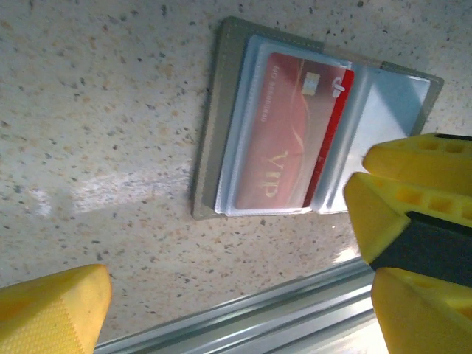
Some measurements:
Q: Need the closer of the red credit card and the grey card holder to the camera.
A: The red credit card is closest.
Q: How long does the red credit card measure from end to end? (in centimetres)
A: Somewhere around 8.5 cm.
